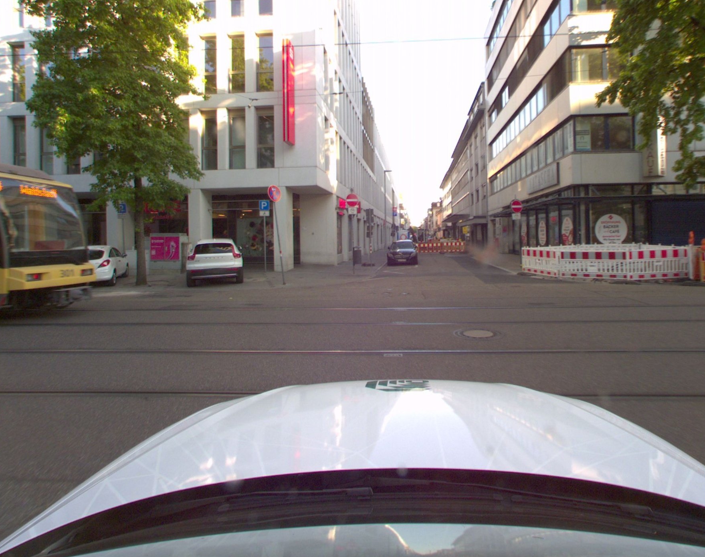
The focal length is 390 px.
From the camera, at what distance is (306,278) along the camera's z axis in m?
15.7

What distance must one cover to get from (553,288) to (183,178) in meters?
14.1

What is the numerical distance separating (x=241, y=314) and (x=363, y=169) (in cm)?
2638

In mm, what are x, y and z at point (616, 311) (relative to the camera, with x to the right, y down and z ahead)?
(5163, 641, 7183)

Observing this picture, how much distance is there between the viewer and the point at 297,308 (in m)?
8.91

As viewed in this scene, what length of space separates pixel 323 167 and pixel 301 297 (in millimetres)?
9478

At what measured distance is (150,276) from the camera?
58.3ft

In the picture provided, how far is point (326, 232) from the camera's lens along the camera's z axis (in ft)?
68.8

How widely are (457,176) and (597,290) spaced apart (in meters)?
54.6

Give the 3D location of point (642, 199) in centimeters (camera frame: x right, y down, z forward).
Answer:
(1317, -345, 1601)

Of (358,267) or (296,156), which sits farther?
(358,267)

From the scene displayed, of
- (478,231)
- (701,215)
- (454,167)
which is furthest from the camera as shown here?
(454,167)

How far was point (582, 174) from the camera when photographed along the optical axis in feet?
51.1

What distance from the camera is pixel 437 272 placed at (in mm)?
16479

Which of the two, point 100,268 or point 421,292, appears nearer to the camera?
point 100,268

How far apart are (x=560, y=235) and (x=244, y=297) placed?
15532 millimetres

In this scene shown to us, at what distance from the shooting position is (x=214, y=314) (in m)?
8.52

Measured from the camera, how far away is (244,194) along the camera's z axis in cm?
2130

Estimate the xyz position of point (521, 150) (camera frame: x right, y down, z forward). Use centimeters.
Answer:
(1088, -804, 2308)

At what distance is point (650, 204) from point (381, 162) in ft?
124

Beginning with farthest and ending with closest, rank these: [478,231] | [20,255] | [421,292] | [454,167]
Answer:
[454,167], [478,231], [421,292], [20,255]

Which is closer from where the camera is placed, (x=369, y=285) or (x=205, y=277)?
(x=369, y=285)

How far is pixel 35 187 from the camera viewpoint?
8.49m
